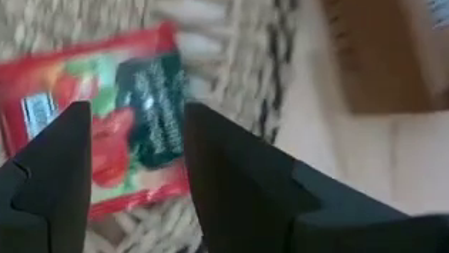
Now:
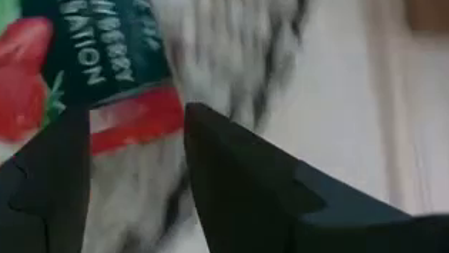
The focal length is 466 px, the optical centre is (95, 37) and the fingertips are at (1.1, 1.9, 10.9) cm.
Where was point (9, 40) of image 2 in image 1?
[109, 121]
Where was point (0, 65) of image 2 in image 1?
[103, 136]
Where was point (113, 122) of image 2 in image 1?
[168, 179]
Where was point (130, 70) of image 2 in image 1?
[180, 144]
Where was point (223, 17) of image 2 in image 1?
[231, 106]
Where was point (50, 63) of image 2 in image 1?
[132, 137]
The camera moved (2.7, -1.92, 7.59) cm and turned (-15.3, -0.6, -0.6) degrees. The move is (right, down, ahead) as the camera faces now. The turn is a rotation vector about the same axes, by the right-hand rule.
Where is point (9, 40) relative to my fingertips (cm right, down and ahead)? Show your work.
Same point in image 1: (109, 121)
Lens distortion: small
Without the rotation = (109, 121) rotated by (15.3, 0.6, 0.6) degrees = (113, -4)
Disparity in x = 113 − 9 = 104 px
Pixels from centre = 113 − 95 = 18 px
Depth = (focal length × move right − pixels from centre × move ahead) ÷ disparity = (466 × 2.7 − 18 × 7.59) ÷ 104 = (1258.2 − 136.62) ÷ 104 = 1121.58 ÷ 104 = 10.8 cm
Right of the camera = (x − centre x) × depth ÷ focal length = (9 − 95) × 10.8 ÷ 466 = -2.0 cm
Down from the camera = (y − centre y) × depth ÷ focal length = (40 − 37) × 10.8 ÷ 466 = 0.1 cm
Offset = (right, down, depth) − fingertips = (-2.0, 0.1, 10.8) − (1.1, 1.9, 10.9) = (-3.1, -1.8, -0.1) cm
Between the fingers? maybe
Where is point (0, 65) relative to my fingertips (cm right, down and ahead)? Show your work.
Same point in image 1: (103, 136)
Lens distortion: small
Without the rotation = (103, 136) rotated by (15.3, 0.6, 0.6) degrees = (107, 10)
Disparity in x = 107 − 0 = 107 px
Pixels from centre = 107 − 95 = 12 px
Depth = (focal length × move right − pixels from centre × move ahead) ÷ disparity = (466 × 2.7 − 12 × 7.59) ÷ 107 = (1258.2 − 91.08) ÷ 107 = 1167.12 ÷ 107 = 10.9 cm
Right of the camera = (x − centre x) × depth ÷ focal length = (0 − 95) × 10.9 ÷ 466 = -2.2 cm
Down from the camera = (y − centre y) × depth ÷ focal length = (65 − 37) × 10.9 ÷ 466 = 0.7 cm
Offset = (right, down, depth) − fingertips = (-2.2, 0.7, 10.9) − (1.1, 1.9, 10.9) = (-3.3, -1.2, 0.0) cm
Between the fingers? maybe
